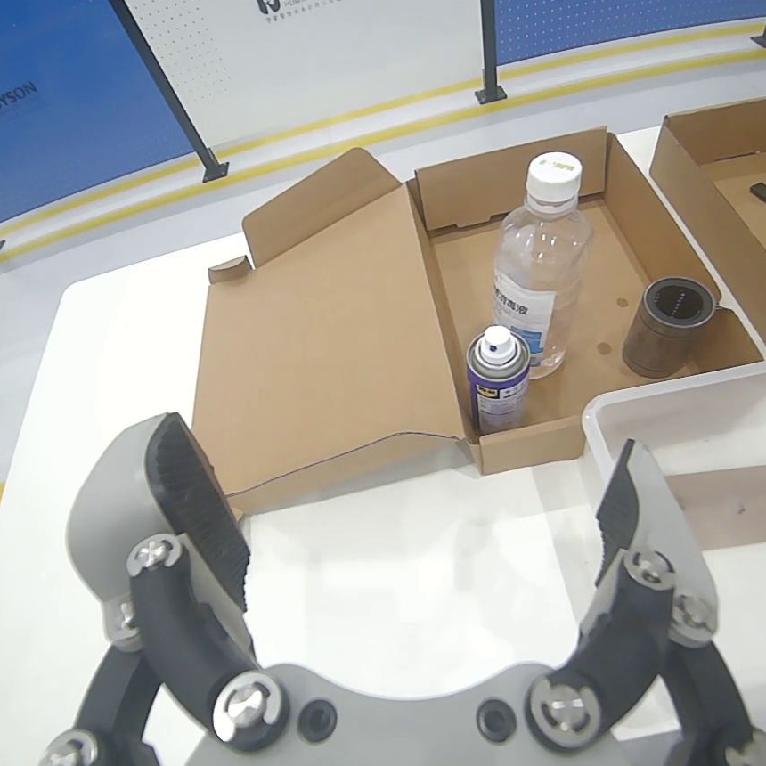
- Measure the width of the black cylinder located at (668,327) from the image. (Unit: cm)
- 5.0 centimeters or so.
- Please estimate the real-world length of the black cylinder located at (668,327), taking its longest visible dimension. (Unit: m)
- Roughly 0.083 meters.
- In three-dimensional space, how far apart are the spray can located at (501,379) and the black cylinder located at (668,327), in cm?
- Approximately 13.8 centimeters.
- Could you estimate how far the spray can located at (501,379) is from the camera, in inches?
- Around 11.4 inches.
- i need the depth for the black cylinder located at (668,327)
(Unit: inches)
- The camera is 12.2 inches from the black cylinder located at (668,327).
